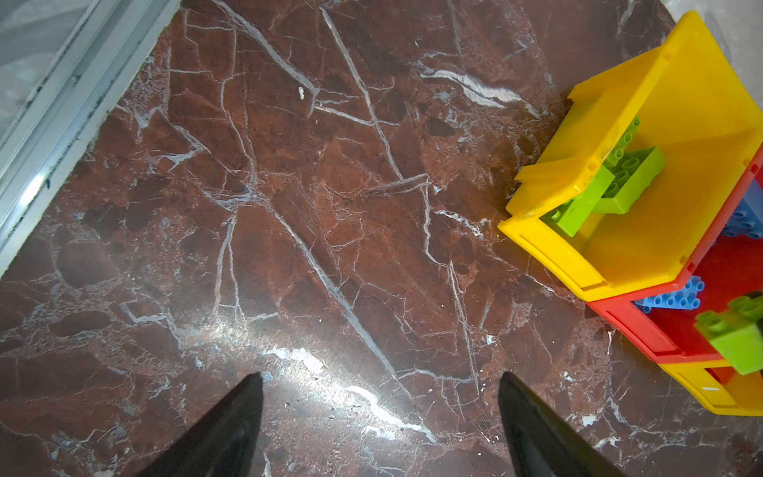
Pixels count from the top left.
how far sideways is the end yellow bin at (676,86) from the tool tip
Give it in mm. right by 248
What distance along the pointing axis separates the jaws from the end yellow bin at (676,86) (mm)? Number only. 184
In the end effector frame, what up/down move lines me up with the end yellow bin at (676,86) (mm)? up by 93
